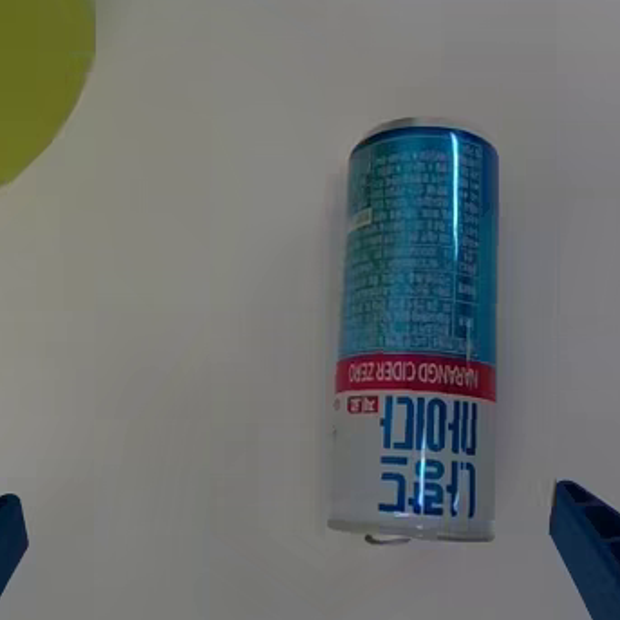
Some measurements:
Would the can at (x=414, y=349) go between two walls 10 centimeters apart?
Yes

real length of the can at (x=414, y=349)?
Somewhere around 12.9 centimeters.

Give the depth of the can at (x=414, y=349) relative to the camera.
The camera is 21.3 centimeters from the can at (x=414, y=349).

